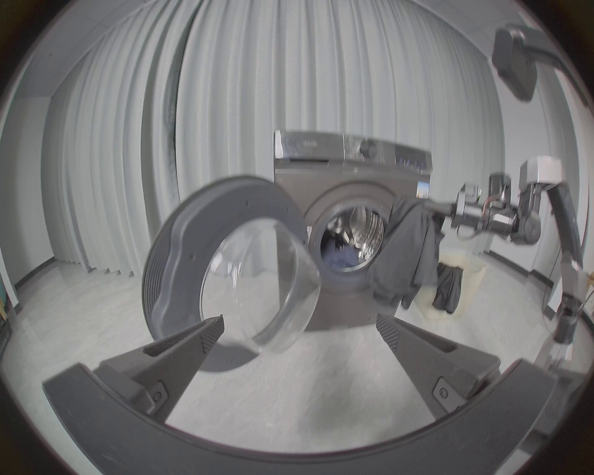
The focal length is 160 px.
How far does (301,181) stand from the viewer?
486mm

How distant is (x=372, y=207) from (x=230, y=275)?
19.27 inches

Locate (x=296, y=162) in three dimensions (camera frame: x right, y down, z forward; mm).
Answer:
(-2, -226, 464)

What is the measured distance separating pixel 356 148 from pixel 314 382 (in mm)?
851

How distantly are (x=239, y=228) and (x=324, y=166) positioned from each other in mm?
339

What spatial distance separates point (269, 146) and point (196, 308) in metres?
0.958

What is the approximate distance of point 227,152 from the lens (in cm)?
88.8

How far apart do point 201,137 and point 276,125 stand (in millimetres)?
477

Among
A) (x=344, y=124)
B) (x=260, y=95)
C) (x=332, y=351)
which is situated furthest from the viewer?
(x=344, y=124)

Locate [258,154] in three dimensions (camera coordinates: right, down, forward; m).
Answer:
(-0.241, -0.511, 0.923)

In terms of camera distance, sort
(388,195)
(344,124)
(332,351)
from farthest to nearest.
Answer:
(344,124)
(332,351)
(388,195)

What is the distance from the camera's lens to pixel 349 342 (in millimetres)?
659

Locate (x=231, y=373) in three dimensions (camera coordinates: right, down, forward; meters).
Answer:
(-0.267, 0.558, 0.499)

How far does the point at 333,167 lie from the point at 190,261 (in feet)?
1.486

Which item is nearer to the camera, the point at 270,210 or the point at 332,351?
the point at 270,210

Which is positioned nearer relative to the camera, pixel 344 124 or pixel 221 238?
pixel 221 238

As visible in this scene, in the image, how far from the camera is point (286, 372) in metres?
0.527

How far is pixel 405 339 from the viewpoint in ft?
0.208

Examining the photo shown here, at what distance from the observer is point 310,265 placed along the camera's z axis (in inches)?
15.89

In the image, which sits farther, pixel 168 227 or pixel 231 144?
pixel 231 144

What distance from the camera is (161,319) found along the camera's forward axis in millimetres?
168

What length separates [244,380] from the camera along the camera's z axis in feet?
1.565

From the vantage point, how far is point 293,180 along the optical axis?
1.586ft
